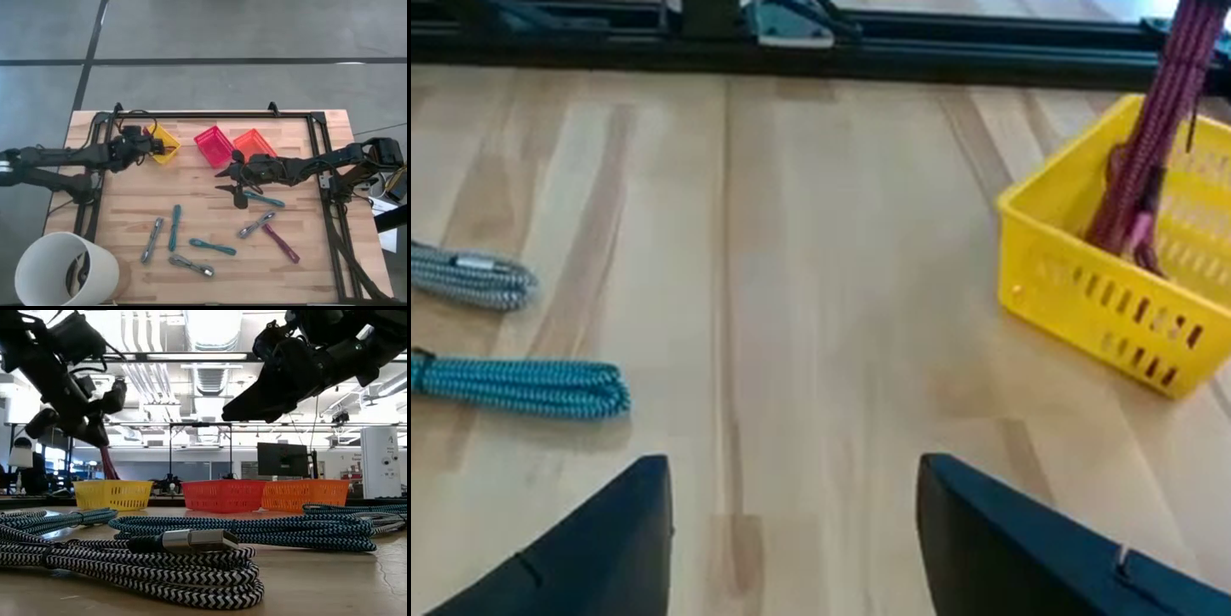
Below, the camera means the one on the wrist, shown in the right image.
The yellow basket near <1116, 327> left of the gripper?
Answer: Nope.
